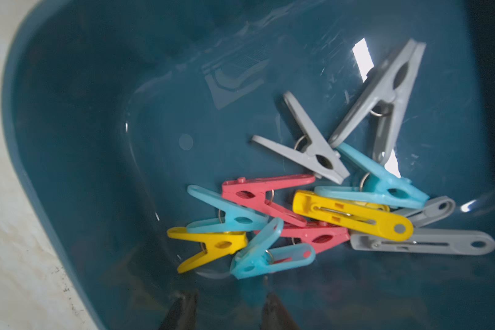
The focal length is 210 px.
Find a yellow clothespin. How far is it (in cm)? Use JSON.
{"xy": [387, 225], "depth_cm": 11.8}
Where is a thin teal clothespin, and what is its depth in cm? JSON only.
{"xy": [241, 218], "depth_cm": 13.8}
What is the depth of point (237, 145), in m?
0.132
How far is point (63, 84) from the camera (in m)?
0.089
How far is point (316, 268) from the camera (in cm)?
13.7
